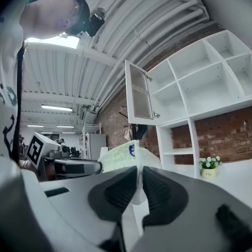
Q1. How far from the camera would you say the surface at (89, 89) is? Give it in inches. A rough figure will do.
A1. ~99 in

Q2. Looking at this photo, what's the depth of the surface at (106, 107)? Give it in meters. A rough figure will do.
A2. ~2.84 m

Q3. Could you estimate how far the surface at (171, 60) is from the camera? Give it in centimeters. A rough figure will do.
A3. ~58 cm

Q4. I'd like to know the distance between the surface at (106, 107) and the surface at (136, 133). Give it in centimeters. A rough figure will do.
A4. ~217 cm

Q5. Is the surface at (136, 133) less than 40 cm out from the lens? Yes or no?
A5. no

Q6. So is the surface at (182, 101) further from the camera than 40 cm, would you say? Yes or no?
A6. yes

